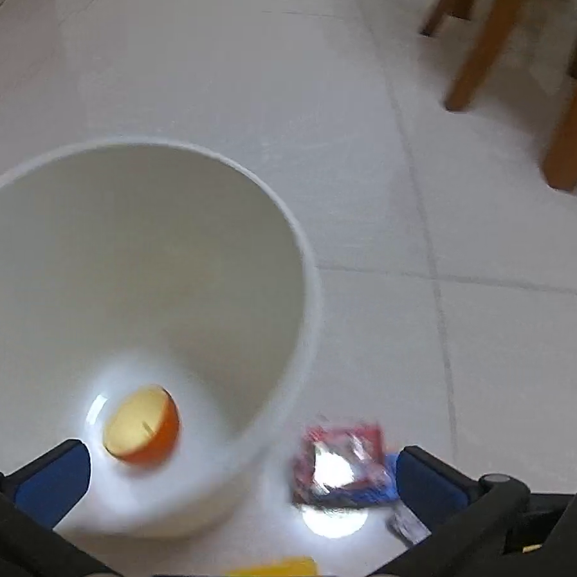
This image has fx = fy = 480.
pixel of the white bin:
(x=133, y=231)
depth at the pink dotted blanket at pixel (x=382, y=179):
Not in view
